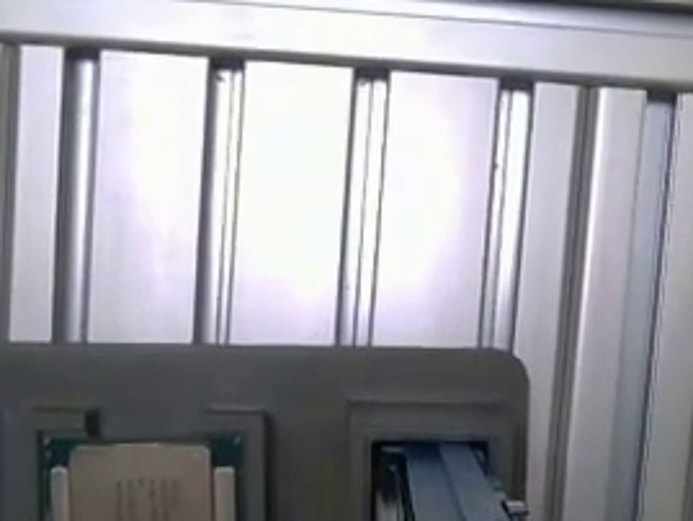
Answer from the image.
| sensor-to-pixel (155, 411) distance | 272 mm |
| pixel (354, 143) camera depth | 284 mm |
| pixel (444, 468) depth (from camera) | 208 mm |
| sensor-to-pixel (161, 318) distance | 282 mm |
| camera range to pixel (477, 55) | 282 mm |
| depth to pixel (145, 96) | 285 mm |
| dist pixel (161, 318) to pixel (444, 468) | 107 mm |
| camera depth of pixel (109, 254) | 284 mm |
